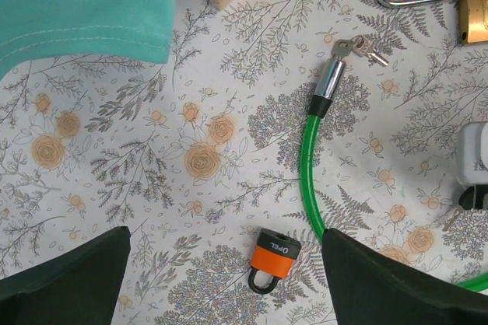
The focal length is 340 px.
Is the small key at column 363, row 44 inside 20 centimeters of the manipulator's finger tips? no
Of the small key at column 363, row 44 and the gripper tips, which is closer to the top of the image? the small key at column 363, row 44
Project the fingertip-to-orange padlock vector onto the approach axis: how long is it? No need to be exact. 10 centimeters
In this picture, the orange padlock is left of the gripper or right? right
